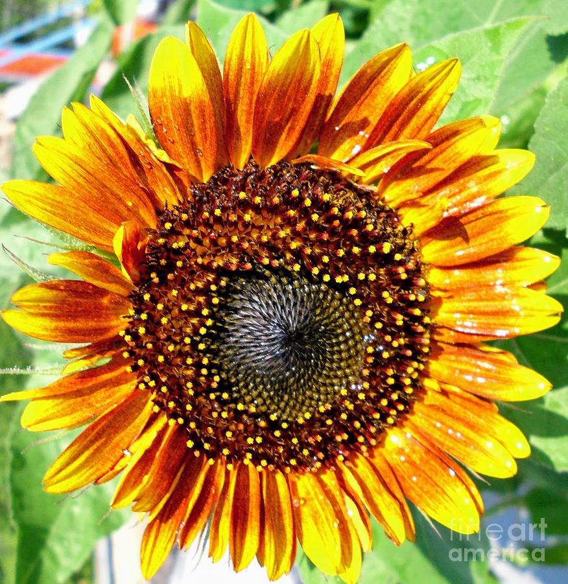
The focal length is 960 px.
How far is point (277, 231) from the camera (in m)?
0.28
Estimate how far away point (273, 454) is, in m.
0.29
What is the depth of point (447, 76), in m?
0.25
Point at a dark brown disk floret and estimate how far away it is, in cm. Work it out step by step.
Position in the image: (280, 318)
Opposite edges: (264, 170), (295, 466)
Size in pixels = √((295 - 264)² + (466 - 170)²) = 298 px
True size ≈ 8.7 cm
Distance = focal length × true size / size in pixels = 960 × 8.7 / 298 = 28.0 cm
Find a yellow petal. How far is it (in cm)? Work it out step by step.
Position in the image: (242, 85)
Opposite edges: (236, 167), (250, 13)
Size in pixels = √((250 - 236)² + (167 - 13)²) = 155 px
True size ≈ 4.0 cm
Distance = focal length × true size / size in pixels = 960 × 4.0 / 155 = 24.8 cm
